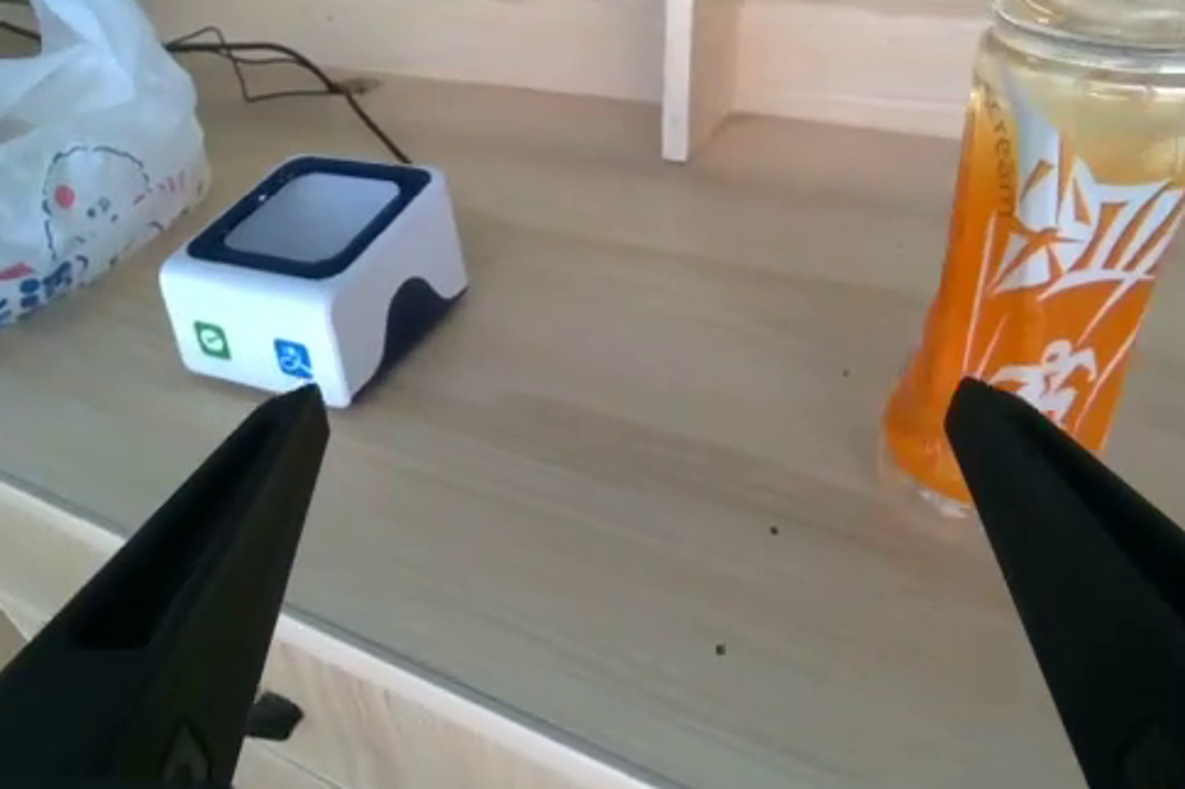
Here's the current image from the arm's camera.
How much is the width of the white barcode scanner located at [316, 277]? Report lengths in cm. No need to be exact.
14 centimetres.
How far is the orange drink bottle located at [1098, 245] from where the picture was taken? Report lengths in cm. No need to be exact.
20 centimetres.
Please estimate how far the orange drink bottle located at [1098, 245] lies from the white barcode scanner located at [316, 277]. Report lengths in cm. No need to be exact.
26 centimetres.
